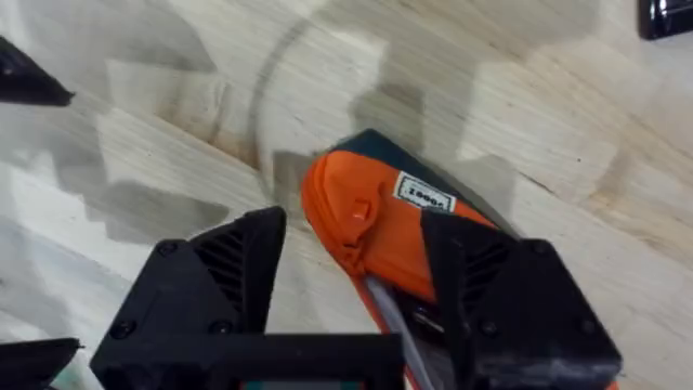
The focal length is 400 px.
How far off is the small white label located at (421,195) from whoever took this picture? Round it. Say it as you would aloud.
twenty-three centimetres
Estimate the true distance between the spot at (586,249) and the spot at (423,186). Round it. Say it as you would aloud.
fourteen centimetres
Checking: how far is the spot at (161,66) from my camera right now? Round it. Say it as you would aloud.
twenty-six centimetres
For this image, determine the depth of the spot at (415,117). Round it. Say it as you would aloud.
twenty-six centimetres
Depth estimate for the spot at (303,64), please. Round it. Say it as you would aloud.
twenty-six centimetres
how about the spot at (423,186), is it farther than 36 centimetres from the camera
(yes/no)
no
